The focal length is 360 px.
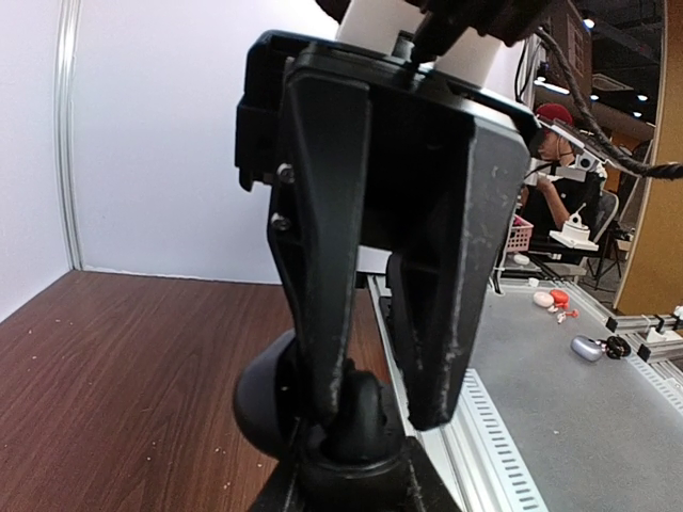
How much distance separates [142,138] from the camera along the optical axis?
64.4cm

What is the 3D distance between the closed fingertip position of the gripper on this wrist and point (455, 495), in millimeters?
285

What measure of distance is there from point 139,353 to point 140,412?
12.6cm

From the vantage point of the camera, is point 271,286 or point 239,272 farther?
point 239,272

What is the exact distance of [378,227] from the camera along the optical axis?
12.9cm

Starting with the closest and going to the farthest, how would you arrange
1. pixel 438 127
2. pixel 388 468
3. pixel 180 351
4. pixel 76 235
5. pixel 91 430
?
pixel 388 468 → pixel 438 127 → pixel 91 430 → pixel 180 351 → pixel 76 235

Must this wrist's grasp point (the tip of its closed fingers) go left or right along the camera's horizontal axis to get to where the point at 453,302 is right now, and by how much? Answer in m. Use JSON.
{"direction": "right", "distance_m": 0.021}

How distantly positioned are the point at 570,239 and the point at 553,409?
0.966 metres

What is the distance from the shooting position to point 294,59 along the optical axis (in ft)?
0.306

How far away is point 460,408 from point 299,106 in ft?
1.419

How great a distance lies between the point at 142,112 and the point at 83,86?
0.183 m

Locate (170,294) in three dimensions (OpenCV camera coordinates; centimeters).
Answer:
(-34.8, 5.4, 63.3)

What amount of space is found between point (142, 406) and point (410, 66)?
0.442 m

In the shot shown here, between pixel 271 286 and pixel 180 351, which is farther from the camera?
pixel 271 286

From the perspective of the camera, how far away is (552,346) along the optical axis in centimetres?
56.4

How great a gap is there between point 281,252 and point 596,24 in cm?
477.0

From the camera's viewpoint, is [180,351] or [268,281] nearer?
[180,351]

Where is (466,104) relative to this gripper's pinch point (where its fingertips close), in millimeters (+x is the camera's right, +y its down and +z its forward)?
(33, -101, 2)

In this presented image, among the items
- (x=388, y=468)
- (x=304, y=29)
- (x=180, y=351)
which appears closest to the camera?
(x=388, y=468)

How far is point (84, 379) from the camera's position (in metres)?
0.378

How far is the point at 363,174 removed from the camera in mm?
77

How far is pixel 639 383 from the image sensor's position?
0.451 meters

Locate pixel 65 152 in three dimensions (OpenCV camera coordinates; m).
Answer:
(-0.658, -0.266, 0.619)

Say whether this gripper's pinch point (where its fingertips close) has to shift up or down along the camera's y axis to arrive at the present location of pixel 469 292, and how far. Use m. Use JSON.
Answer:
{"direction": "up", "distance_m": 0.047}

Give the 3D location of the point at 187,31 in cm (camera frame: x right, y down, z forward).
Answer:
(-33.3, -48.0, 57.1)

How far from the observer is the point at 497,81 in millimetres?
640

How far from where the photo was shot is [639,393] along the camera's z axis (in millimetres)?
427
